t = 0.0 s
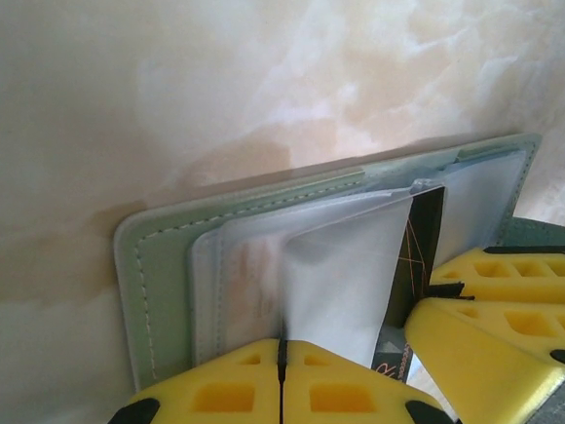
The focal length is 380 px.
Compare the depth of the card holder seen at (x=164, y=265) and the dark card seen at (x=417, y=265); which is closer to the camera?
Of the two, the card holder seen at (x=164, y=265) and the dark card seen at (x=417, y=265), the one nearest the camera is the card holder.

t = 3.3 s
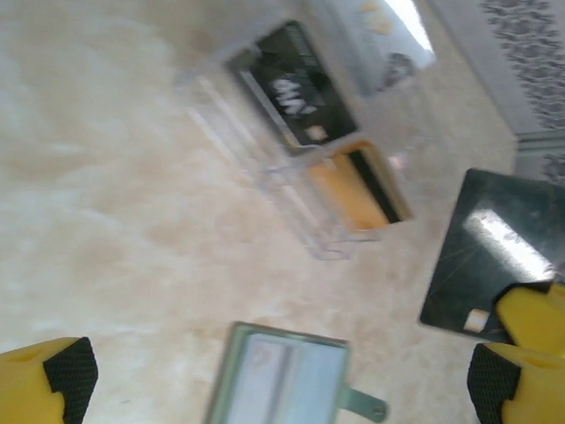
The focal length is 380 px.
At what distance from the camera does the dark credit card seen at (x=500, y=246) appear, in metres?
The range from the camera to the dark credit card seen at (x=500, y=246) is 0.18 meters.

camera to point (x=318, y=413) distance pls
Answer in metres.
The distance from the camera to point (x=318, y=413) is 0.36 meters.

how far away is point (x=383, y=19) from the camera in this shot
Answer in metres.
The distance from the camera to point (x=383, y=19) comes out to 0.25 meters.

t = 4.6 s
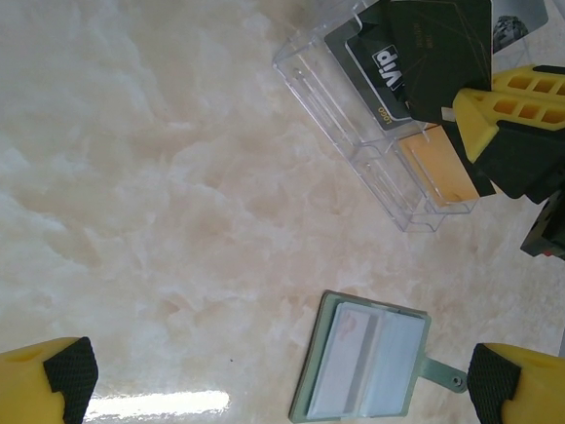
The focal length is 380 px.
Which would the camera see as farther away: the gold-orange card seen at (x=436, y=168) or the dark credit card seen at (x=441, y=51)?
Of the gold-orange card seen at (x=436, y=168) and the dark credit card seen at (x=441, y=51), the more distant from the viewpoint is the gold-orange card.

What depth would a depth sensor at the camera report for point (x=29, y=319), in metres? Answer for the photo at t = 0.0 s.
The image puts point (x=29, y=319) at a depth of 0.06 meters.

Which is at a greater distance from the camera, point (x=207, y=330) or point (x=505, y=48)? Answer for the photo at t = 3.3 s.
Measured from the camera, the farther of point (x=207, y=330) and point (x=505, y=48) is point (x=505, y=48).

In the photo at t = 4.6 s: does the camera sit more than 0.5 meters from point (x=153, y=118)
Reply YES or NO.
NO

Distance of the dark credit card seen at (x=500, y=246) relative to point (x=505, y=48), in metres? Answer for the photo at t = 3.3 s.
The actual distance between point (x=505, y=48) and the dark credit card seen at (x=500, y=246) is close to 0.54 meters.

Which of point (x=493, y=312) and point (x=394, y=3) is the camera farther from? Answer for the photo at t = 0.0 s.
Between point (x=493, y=312) and point (x=394, y=3), the more distant from the lens is point (x=493, y=312).

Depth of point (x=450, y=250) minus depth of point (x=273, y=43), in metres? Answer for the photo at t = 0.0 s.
Taking point (x=273, y=43) as the reference, point (x=450, y=250) is farther away by 0.07 meters.

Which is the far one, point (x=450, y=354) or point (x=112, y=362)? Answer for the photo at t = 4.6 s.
Comparing how far point (x=450, y=354) and point (x=112, y=362) are from the camera, the farther is point (x=450, y=354).

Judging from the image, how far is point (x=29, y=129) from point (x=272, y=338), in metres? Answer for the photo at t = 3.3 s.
Point (x=272, y=338) lies at a distance from point (x=29, y=129) of about 0.22 meters.

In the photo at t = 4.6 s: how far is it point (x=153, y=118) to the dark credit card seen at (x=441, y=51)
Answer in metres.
Straight-line distance, point (x=153, y=118) to the dark credit card seen at (x=441, y=51): 0.17 meters.

